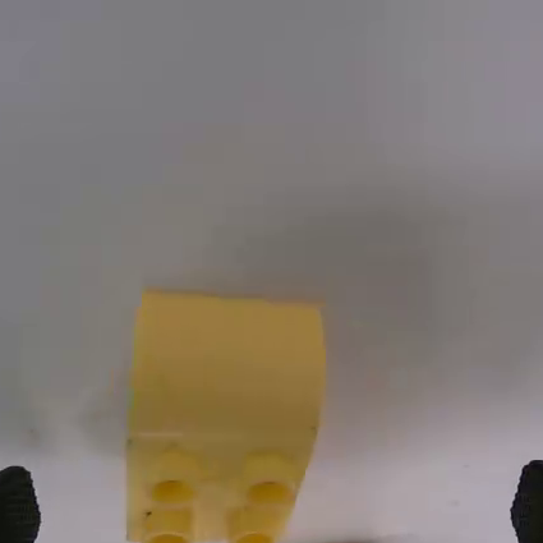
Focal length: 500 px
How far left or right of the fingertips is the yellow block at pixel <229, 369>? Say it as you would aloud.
Eight millimetres to the left.

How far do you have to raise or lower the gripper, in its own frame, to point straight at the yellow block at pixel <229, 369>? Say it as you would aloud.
Twenty-seven millimetres up.

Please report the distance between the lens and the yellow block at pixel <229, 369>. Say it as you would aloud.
Eighty-three millimetres.

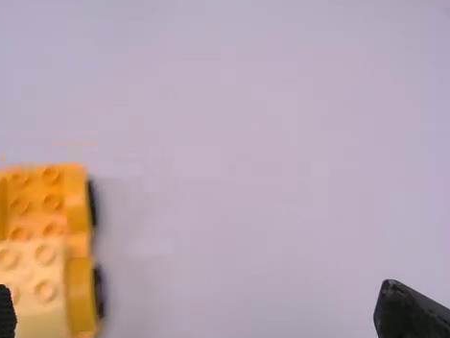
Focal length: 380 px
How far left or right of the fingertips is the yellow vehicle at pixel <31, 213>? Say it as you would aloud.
Eighty-two millimetres to the left.

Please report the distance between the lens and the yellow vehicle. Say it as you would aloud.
One hundred eighty-nine millimetres.

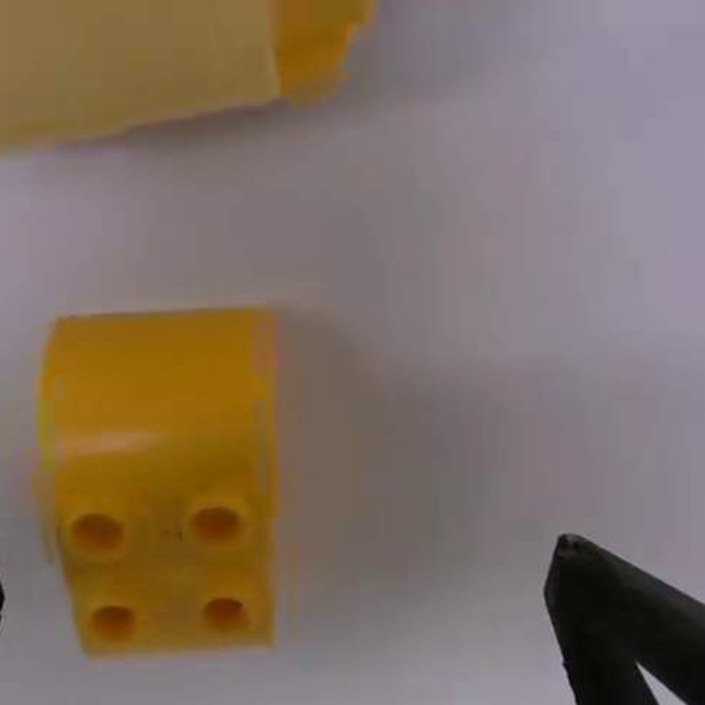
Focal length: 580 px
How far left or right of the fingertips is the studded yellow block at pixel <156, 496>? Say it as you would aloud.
Fifteen millimetres to the left.

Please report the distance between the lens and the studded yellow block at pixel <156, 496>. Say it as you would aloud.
Seventy-seven millimetres.

